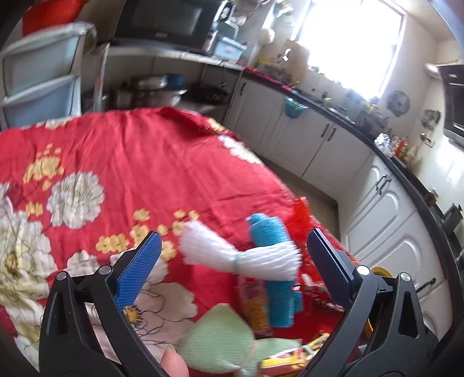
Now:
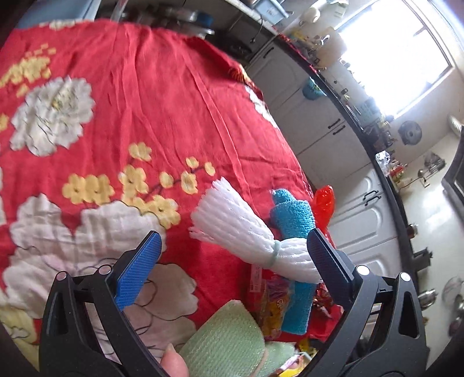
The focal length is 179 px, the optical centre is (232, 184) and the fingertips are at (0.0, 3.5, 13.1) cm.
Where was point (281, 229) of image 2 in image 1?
[255, 244]
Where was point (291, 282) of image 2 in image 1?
[259, 281]
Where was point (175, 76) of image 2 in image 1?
[156, 150]
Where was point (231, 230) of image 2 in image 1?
[200, 251]
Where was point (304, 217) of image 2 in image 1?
[272, 230]
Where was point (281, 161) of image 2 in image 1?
[260, 191]
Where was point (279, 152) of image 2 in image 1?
[257, 183]
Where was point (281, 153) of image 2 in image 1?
[259, 183]
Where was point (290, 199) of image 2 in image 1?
[260, 220]
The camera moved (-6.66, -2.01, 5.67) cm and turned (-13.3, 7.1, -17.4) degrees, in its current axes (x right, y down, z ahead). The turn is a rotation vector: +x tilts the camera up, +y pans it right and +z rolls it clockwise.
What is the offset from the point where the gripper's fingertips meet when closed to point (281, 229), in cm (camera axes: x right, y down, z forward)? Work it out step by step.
Match in image 1: (255, 244)
Lens distortion: small
Without the rotation = (255, 244) rotated by (13.3, -7.1, 17.4) degrees = (220, 201)
Disparity in x = 220 − 281 = -61 px
Pixels from centre = 220 − 232 = -12 px
Depth = (focal length × move right − pixels from centre × move ahead) / disparity = (179 × (-6.66) − (-12) × 5.67) / (-61) = (-1192.14 − (-68.04)) / (-61) = -1124.1 / (-61) = 18.4 cm
Right of the camera ≈ 5.3 cm
Down from the camera ≈ 4.8 cm
From the fingertips = (right, down, depth) − fingertips = (5.3, 4.8, 18.4) − (0.0, 3.5, 13.1) = (5.3, 1.3, 5.3) cm
Between the fingers? no
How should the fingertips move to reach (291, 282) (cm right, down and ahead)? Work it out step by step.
Match in image 1: (259, 281)
Lens distortion: too large to triangulate
Depth by eye ≈ 13.6 cm
Right of the camera ≈ 5.3 cm
Down from the camera ≈ 8.7 cm
From the fingertips = (right, down, depth) − fingertips = (5.3, 8.7, 13.6) − (0.0, 3.5, 13.1) = (5.3, 5.2, 0.5) cm
Between the fingers? no
